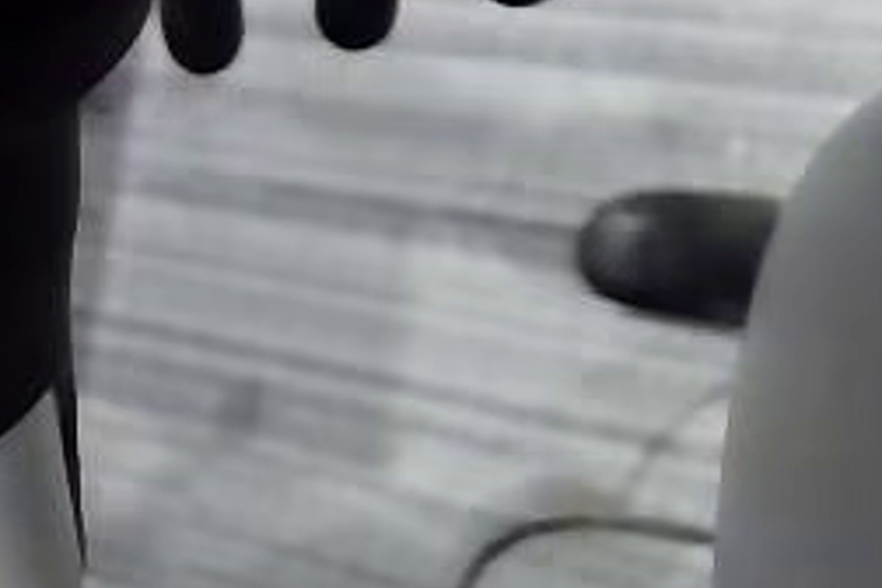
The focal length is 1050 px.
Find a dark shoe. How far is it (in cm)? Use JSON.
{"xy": [663, 250], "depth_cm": 55.2}
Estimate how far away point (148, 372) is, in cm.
65.3
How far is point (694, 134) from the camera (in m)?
0.55
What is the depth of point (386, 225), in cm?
60.5
